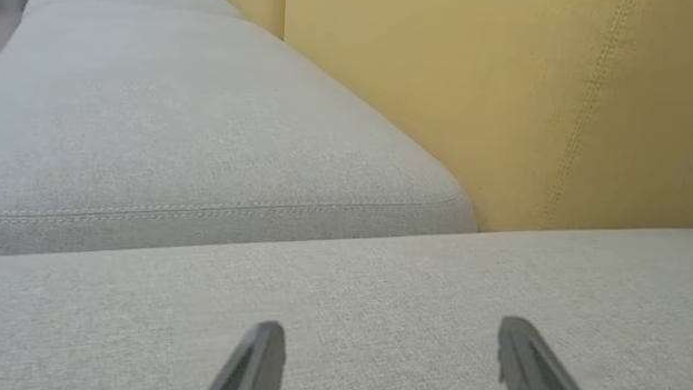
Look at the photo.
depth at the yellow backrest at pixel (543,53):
60.7 centimetres
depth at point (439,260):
37.6 centimetres
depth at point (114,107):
62.6 centimetres
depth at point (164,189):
50.9 centimetres
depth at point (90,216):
47.4 centimetres
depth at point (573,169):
59.5 centimetres
